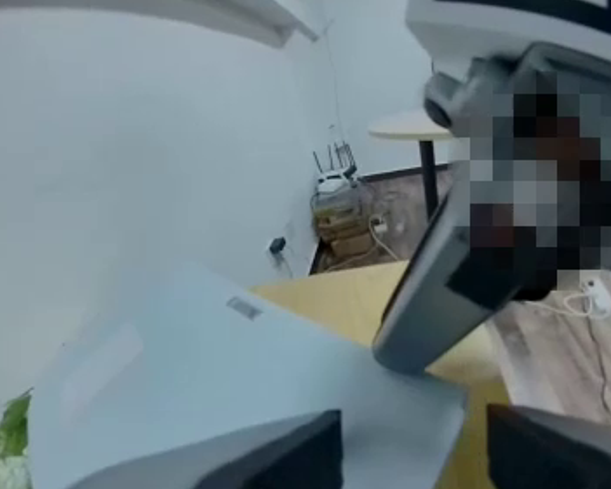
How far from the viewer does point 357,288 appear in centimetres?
26.9

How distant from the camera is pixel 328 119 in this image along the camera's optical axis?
2.34 meters

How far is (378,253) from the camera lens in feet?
5.12

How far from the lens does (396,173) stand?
263.4cm

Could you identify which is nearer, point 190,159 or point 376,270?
point 376,270

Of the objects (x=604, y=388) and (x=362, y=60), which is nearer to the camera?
(x=604, y=388)

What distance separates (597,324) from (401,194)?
1882 mm

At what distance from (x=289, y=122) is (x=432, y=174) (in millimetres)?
938

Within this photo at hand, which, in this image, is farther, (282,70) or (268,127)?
(282,70)

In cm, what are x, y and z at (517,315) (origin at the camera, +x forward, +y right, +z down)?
(87.5, 92.2, 30.5)

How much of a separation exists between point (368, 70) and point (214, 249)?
222.0 centimetres

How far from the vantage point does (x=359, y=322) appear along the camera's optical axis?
23.1 cm

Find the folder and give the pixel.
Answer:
(188, 362)

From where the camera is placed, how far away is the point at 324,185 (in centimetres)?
179.4

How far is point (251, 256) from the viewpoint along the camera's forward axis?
1.02 meters

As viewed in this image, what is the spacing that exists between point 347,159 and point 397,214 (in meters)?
0.67

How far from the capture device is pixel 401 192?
233.3cm

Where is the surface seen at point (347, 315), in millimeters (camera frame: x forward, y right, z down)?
(244, 37, 68)
